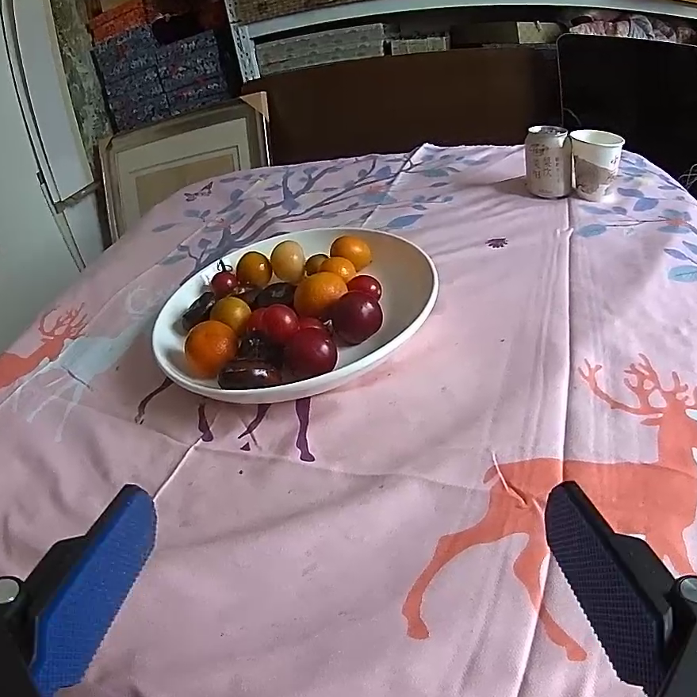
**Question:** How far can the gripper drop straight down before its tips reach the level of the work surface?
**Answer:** 0.136 m

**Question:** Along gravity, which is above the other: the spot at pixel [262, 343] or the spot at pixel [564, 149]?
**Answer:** the spot at pixel [564, 149]

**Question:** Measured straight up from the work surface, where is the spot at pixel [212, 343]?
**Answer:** 0.036 m

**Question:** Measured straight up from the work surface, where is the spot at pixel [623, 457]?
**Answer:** 0.000 m

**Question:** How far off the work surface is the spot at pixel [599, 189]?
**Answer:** 0.018 m

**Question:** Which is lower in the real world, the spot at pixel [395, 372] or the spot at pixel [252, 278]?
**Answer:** the spot at pixel [395, 372]

